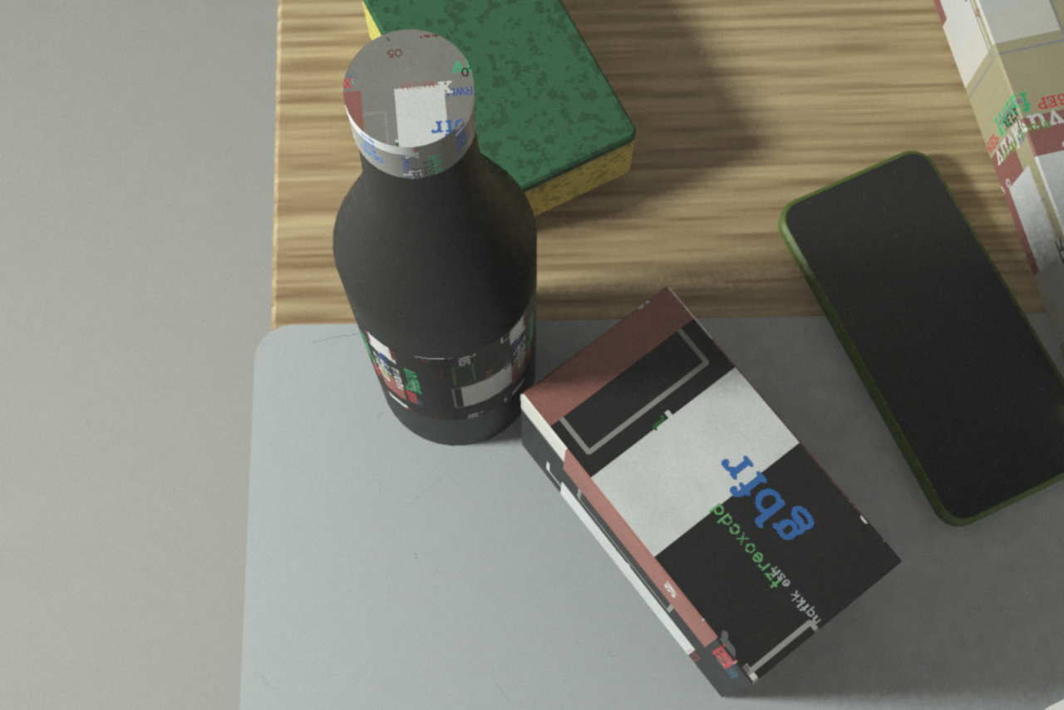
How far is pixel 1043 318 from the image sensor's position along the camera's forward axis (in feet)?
1.793

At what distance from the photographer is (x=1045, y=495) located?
526 millimetres

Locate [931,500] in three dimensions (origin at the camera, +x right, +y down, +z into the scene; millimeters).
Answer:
(149, 54, 520)

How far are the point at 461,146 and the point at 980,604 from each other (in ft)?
0.973

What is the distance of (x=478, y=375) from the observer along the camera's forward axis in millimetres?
446

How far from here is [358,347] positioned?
54.3 cm

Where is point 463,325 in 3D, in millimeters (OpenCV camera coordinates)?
(-20, -8, 397)

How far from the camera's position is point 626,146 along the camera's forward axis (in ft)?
1.764

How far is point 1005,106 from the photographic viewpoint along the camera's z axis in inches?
21.33

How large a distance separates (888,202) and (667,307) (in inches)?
5.25

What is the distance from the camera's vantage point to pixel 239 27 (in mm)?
1564

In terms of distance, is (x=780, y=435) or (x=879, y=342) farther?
(x=879, y=342)

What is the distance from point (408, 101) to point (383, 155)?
14 millimetres

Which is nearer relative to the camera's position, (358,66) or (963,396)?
(358,66)

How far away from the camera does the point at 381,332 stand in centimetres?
41.2

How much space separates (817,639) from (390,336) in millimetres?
209

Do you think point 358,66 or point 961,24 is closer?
point 358,66
